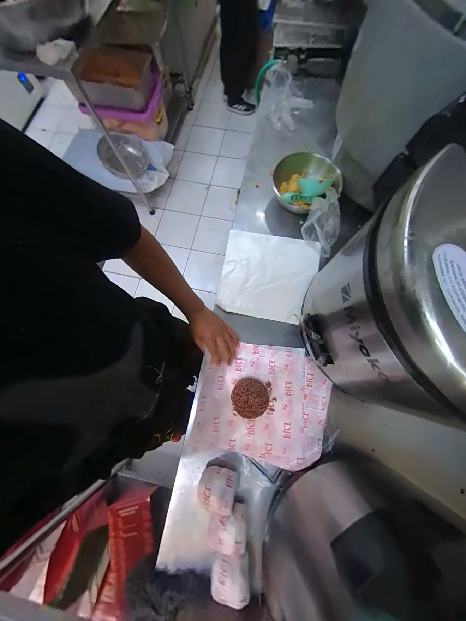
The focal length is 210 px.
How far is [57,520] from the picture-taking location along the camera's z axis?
0.688 meters

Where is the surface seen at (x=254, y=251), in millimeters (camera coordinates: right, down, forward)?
(63, -174, 605)

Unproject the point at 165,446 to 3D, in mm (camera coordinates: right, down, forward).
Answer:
(-381, 768, 1168)

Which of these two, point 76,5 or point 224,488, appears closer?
point 224,488

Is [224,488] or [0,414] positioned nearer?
[0,414]

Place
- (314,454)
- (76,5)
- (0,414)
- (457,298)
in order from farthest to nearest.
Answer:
(76,5)
(314,454)
(0,414)
(457,298)

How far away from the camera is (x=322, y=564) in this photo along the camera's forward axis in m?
0.349

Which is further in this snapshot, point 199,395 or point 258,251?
point 258,251

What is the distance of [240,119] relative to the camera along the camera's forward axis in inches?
65.90

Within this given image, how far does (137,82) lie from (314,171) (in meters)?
1.419

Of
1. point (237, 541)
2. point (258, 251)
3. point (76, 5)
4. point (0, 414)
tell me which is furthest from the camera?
point (76, 5)

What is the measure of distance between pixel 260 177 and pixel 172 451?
138.7cm

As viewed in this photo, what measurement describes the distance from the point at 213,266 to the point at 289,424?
115.8 centimetres

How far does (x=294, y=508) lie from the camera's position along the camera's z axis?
425mm

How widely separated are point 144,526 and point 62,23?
1.858 m

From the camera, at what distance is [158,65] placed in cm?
127.1

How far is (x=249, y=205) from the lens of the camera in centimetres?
67.3

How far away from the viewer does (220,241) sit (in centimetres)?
161.4

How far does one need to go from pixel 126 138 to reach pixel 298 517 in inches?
77.36

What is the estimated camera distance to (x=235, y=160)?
1637 mm

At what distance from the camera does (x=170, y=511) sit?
19.08 inches

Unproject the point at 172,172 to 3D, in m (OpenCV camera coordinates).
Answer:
(-0.471, -1.075, 1.605)

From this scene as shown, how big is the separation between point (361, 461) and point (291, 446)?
141 millimetres
